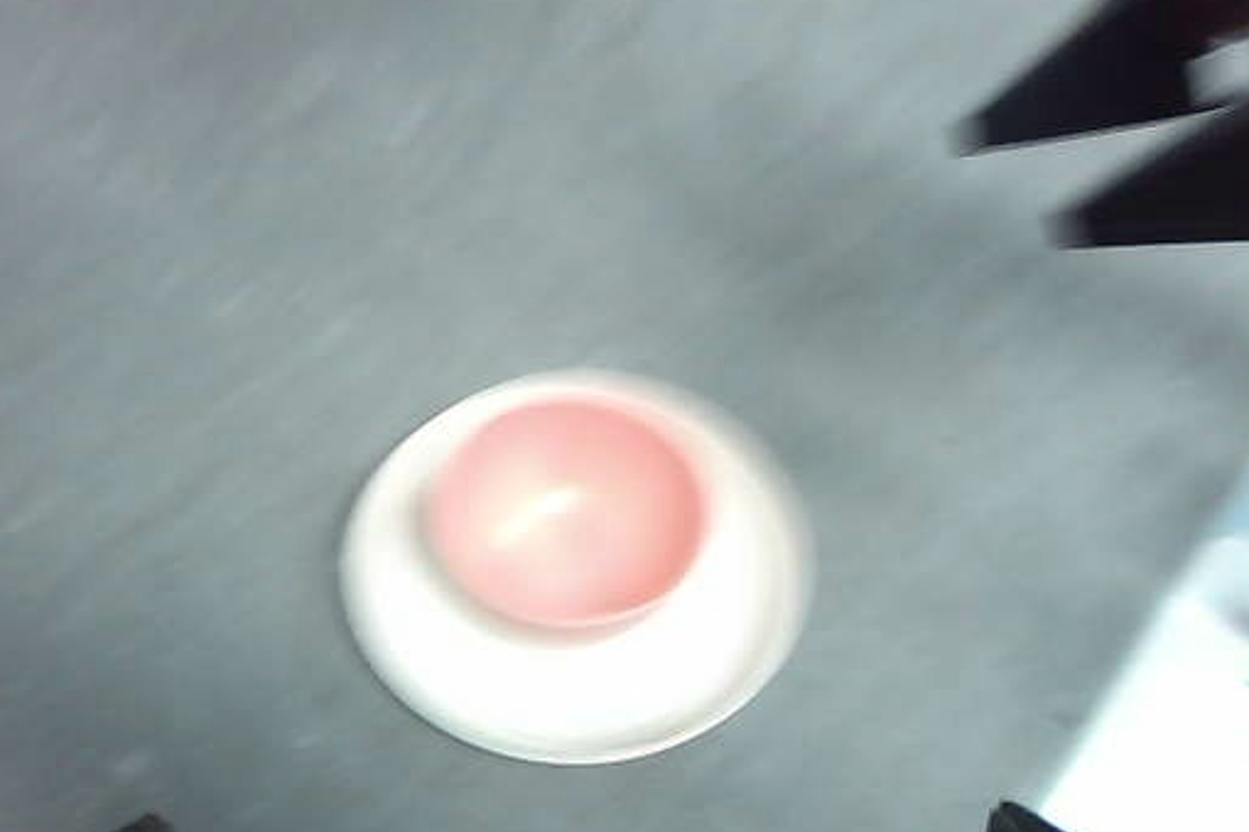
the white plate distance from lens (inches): 19
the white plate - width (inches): 9
